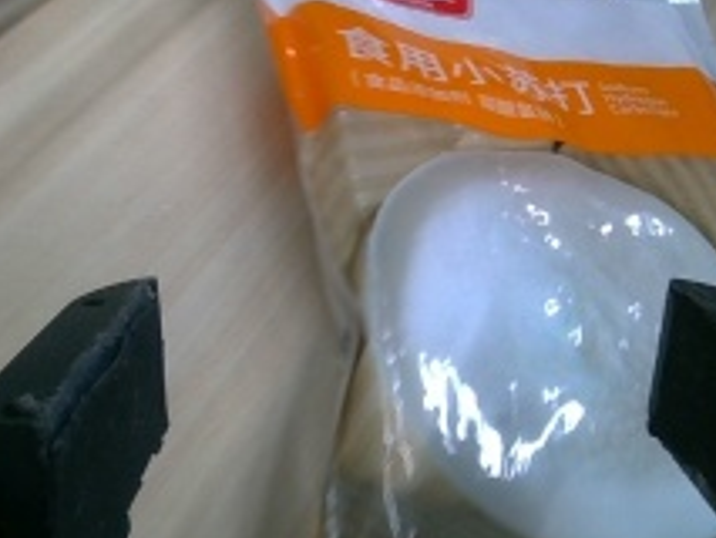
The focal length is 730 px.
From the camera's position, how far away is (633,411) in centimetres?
11.4

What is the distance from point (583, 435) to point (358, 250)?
0.166 ft

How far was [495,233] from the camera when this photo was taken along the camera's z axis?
14.2cm

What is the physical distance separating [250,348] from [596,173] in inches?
3.33

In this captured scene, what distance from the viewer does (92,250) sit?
148mm

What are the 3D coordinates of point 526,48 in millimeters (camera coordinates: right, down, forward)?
(43, -57, 189)

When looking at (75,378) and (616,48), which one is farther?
(616,48)

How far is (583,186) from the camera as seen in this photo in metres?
0.157

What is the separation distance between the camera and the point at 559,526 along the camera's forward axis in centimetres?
11.9

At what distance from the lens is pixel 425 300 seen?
0.131 m

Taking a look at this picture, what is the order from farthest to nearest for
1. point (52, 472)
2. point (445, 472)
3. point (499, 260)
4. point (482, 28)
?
1. point (482, 28)
2. point (499, 260)
3. point (445, 472)
4. point (52, 472)

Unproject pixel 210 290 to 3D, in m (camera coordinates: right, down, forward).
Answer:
(-0.030, 0.005, 0.149)

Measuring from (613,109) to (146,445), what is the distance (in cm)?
14.3

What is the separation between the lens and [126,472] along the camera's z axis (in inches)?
3.29

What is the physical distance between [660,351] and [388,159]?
0.226ft

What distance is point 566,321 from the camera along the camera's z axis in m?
0.130

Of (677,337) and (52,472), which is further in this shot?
(677,337)

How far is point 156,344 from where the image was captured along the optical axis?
0.311 feet

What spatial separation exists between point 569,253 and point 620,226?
0.052 ft

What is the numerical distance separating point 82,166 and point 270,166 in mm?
42

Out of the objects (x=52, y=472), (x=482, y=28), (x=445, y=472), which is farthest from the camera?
(x=482, y=28)

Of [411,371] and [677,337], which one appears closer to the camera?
[677,337]

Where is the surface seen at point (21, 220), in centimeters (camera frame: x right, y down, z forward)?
(-6.9, -1.0, 14.7)
